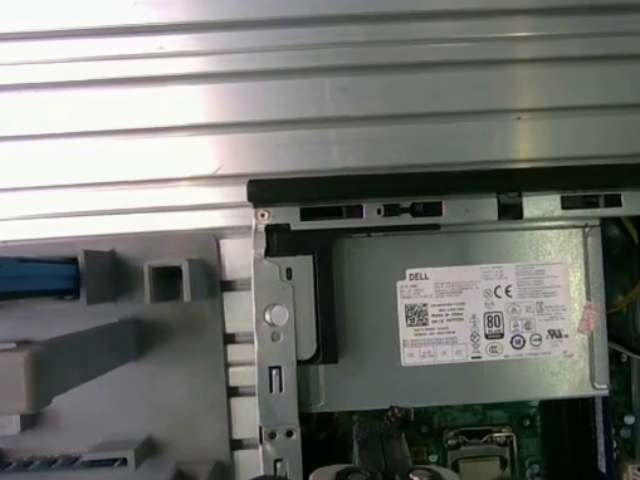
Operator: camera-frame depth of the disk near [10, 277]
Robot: 27.4cm
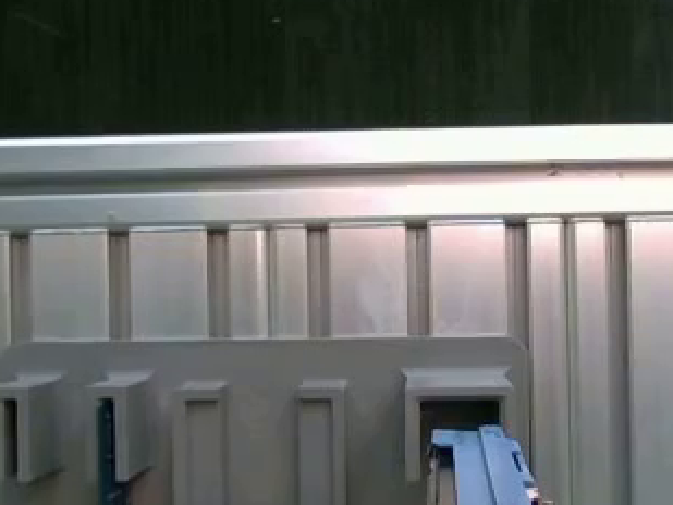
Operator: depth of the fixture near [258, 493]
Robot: 33.5cm
